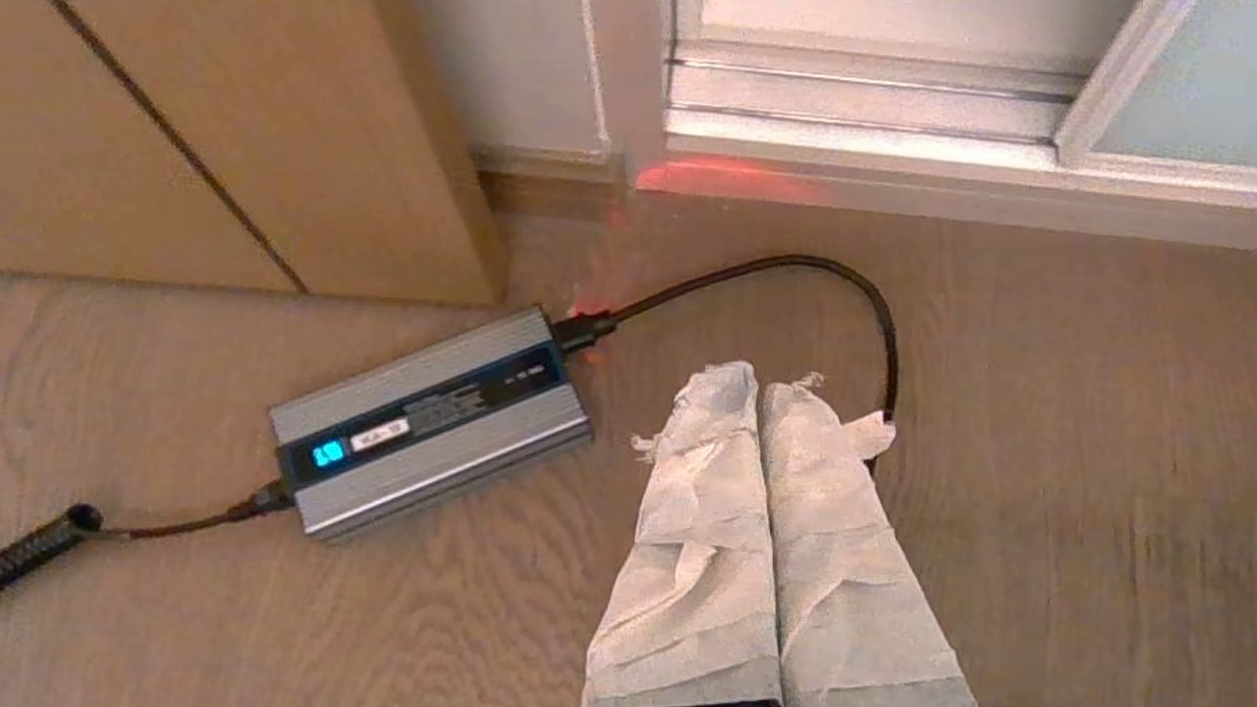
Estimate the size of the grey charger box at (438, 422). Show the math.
Real size: about 22.4 cm
Opposite edges: (288, 481), (564, 373)
Apparent size = sqrt((564 - 288)^2 + (481 - 373)^2) = 296 px
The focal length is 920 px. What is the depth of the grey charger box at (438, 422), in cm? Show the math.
Depth = focal length * real size / apparent size = 920 * 22.4 / 296 = 69.6 cm
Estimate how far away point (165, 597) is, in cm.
72.7
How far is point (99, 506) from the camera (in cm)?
74.6
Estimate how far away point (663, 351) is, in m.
0.785
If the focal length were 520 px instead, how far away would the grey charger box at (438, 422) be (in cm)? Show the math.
Depth = focal length * real size / apparent size = 520 * 22.4 / 296 = 39.4 cm
